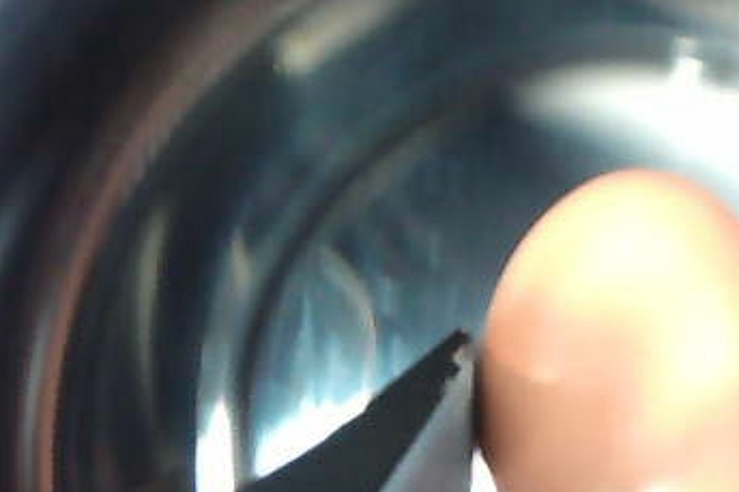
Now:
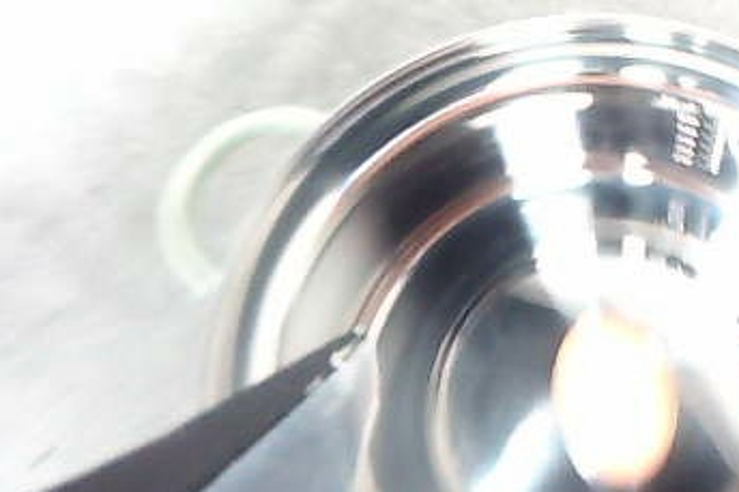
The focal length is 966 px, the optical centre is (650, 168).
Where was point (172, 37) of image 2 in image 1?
out of view
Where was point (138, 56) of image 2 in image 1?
out of view
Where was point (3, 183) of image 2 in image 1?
out of view
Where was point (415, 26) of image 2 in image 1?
out of view
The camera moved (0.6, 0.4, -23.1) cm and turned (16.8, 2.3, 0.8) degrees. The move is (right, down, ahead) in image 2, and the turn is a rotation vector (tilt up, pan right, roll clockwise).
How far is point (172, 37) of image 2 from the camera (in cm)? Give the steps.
Same point in image 1: out of view, so can't triangulate
Depth ≈ 47.2 cm
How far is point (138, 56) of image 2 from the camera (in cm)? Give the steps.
Same point in image 1: out of view, so can't triangulate
Depth ≈ 46.7 cm
